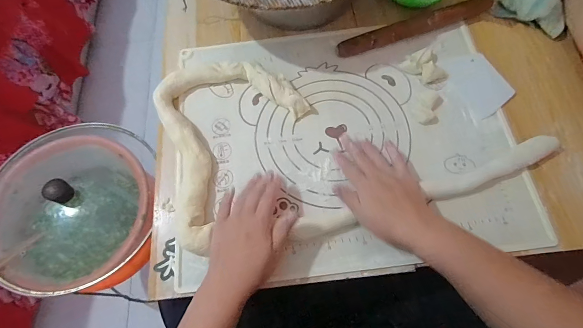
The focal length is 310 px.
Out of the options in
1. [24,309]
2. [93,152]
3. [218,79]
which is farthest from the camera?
[24,309]

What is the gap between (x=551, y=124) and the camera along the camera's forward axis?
0.47m

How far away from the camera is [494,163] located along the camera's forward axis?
1.445 ft

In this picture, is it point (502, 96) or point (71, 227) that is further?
point (71, 227)

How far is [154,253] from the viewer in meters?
0.42

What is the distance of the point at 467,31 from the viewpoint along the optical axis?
54.0 centimetres

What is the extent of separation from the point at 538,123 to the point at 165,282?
59.1 centimetres

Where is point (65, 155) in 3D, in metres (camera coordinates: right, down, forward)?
(-0.482, -0.019, 0.662)

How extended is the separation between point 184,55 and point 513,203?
566 mm

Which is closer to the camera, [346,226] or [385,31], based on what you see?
[346,226]

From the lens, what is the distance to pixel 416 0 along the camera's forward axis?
0.52 metres

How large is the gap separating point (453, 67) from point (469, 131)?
0.12m

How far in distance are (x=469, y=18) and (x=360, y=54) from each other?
201 mm

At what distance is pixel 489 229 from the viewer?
16.38 inches

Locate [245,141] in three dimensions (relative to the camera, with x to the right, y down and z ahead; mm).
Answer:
(-71, -35, 479)

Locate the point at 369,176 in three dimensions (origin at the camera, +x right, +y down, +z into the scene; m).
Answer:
(0.103, 0.017, 0.408)

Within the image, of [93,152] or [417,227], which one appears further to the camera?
[93,152]

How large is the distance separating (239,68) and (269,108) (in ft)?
0.28

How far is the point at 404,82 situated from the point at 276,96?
21.0cm

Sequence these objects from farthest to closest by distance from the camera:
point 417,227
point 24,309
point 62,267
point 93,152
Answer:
1. point 24,309
2. point 93,152
3. point 62,267
4. point 417,227

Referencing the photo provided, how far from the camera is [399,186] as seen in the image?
391 millimetres

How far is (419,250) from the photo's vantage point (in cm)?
35.4

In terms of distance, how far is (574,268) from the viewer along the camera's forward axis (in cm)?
50.1
